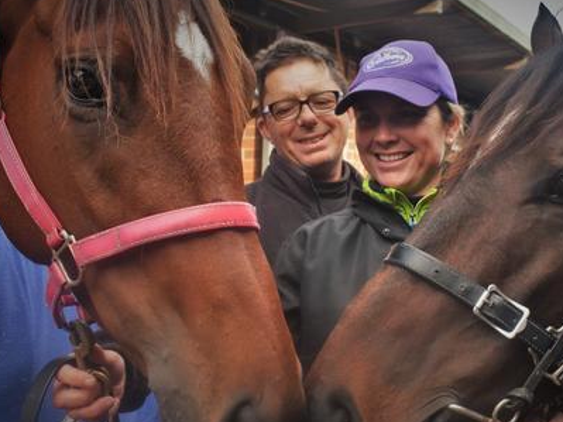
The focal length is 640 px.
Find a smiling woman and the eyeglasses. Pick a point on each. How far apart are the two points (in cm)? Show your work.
Smiling woman: at (388, 191), depth: about 100.3 cm
Eyeglasses: at (297, 105), depth: about 127.0 cm
Gap in the image plane: about 23.3 cm
Depth gap = 127.0 - 100.3 = 26.7 cm
Distance = sqrt(gap in the image plane^2 + depth gap^2) = sqrt(23.3^2 + 26.7^2) = 35.4 cm
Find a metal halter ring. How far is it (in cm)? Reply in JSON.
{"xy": [62, 264], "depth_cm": 67.1}
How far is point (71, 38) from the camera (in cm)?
66.1
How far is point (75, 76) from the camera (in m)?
0.664
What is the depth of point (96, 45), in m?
0.653
